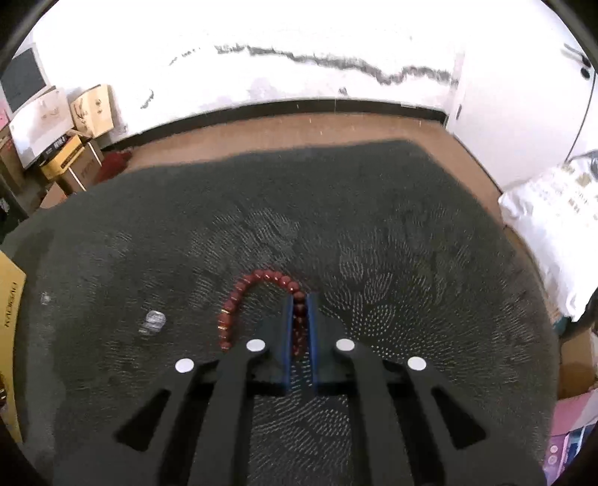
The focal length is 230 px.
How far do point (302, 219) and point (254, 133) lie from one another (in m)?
1.16

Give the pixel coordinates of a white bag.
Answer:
(557,221)

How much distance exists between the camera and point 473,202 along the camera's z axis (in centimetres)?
19.9

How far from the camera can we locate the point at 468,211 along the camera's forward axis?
0.19 meters

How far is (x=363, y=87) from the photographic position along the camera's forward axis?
1112mm

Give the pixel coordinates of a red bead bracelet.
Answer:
(239, 299)

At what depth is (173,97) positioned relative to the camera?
1.03 m

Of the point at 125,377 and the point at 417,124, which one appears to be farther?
the point at 417,124

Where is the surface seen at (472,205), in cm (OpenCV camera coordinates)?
(19.0, -4.3, 19.6)

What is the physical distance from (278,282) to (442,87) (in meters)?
1.71

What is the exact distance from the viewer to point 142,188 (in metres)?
0.23

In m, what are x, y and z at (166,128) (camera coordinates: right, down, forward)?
(-0.894, -0.780, 1.195)

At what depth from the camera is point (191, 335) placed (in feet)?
0.44

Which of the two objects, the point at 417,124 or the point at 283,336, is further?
the point at 417,124

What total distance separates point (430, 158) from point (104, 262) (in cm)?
39.7

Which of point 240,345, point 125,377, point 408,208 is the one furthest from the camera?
point 408,208

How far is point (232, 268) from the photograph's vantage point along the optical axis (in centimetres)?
16.3

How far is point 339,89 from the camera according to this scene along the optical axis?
113.1cm

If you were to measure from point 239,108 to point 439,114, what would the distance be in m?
1.37
